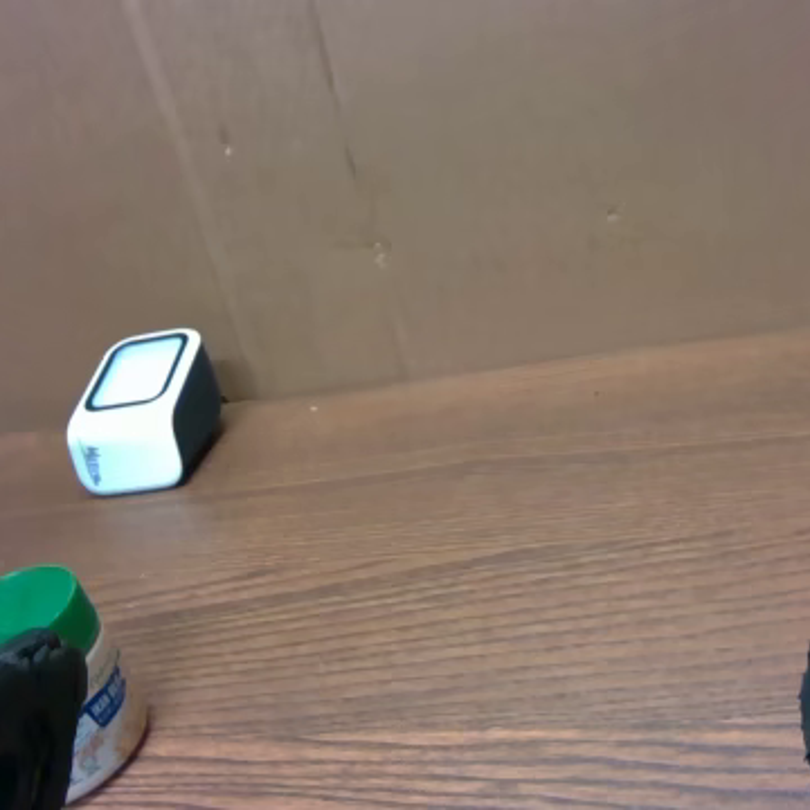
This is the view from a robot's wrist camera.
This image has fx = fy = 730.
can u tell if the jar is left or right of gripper Left
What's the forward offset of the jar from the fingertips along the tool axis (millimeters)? 175 mm
